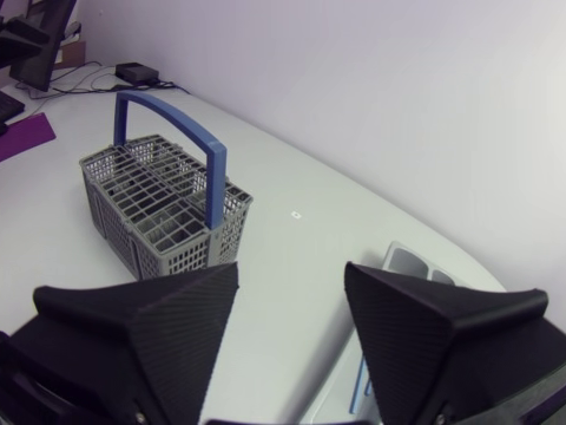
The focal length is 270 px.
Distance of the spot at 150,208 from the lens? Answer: 27.2 cm
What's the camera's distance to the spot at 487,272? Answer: 55.4 cm
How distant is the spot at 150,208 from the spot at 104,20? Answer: 183.4 cm
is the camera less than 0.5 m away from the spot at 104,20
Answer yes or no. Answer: No
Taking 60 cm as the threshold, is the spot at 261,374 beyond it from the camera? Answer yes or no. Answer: No
